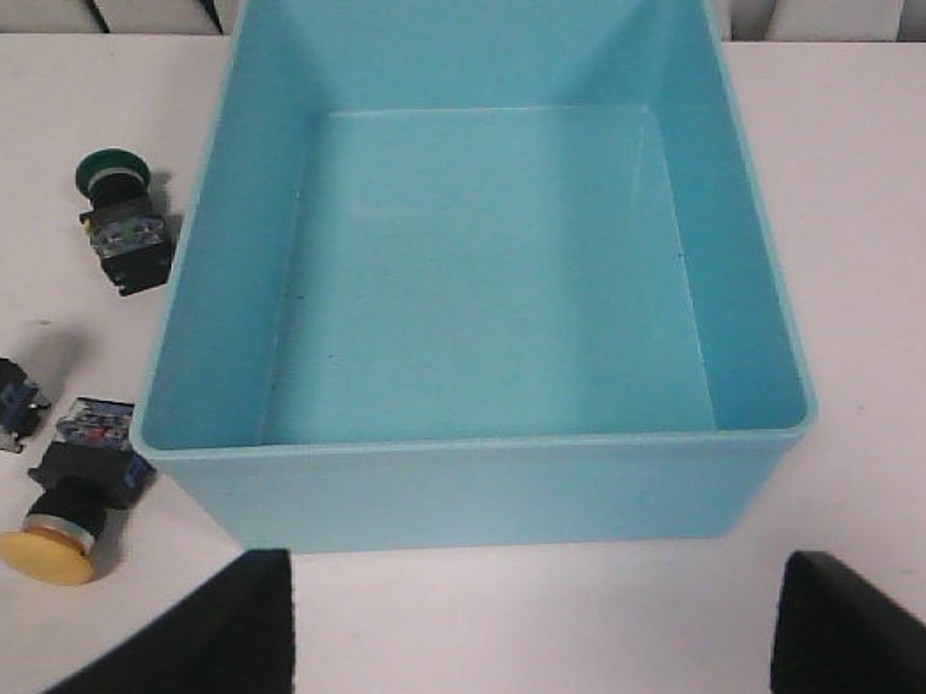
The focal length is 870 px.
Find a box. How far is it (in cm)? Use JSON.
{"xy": [479, 308], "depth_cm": 46.1}
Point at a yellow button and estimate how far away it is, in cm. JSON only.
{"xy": [43, 557], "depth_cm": 36.3}
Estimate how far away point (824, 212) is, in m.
0.507
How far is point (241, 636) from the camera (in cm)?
9.6
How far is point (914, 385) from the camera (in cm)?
44.4
